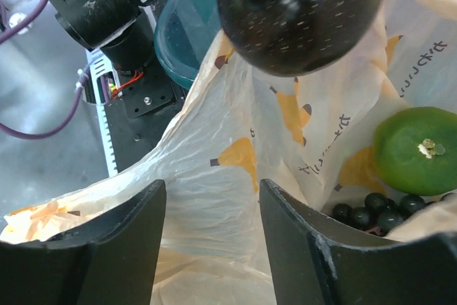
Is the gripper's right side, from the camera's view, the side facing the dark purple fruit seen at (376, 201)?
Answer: yes
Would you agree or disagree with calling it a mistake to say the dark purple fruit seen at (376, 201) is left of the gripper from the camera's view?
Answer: agree
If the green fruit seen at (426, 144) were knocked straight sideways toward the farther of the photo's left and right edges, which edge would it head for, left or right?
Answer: left
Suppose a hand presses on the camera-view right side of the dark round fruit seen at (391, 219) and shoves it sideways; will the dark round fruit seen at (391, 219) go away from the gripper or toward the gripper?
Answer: toward the gripper
